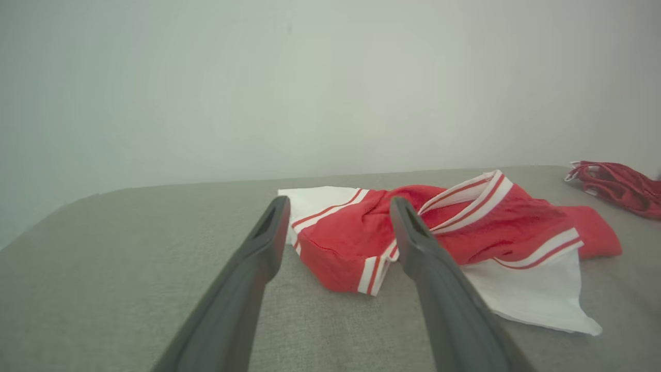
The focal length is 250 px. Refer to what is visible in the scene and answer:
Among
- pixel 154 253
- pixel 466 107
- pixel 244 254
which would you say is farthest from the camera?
pixel 466 107

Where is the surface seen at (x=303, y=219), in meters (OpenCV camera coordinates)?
(-0.024, 0.037, 0.228)

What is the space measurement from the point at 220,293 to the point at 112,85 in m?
0.620

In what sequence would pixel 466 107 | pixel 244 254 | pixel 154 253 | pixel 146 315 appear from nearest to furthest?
pixel 244 254 < pixel 146 315 < pixel 154 253 < pixel 466 107

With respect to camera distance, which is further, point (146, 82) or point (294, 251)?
point (146, 82)

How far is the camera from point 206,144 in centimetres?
56.5

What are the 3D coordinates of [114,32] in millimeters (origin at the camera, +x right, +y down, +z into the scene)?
(-401, -273, 446)

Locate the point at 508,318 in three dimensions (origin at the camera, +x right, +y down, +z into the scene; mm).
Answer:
(155, 121, 210)

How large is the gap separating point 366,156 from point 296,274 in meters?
0.450

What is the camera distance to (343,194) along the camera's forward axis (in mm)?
283

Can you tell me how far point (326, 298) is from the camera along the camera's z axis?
22.2 cm

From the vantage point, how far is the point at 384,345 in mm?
191

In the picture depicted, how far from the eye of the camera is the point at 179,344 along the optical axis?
0.053 meters

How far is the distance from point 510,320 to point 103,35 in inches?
29.07

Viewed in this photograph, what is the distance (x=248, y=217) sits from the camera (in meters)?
0.328

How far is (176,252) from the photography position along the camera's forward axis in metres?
0.272

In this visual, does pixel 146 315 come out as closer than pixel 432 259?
No

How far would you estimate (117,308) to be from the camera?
0.213 m

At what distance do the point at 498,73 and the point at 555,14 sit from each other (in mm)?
192

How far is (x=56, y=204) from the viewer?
56.0 centimetres

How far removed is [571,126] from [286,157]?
33.45 inches

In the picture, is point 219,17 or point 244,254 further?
point 219,17

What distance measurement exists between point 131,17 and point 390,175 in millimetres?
562
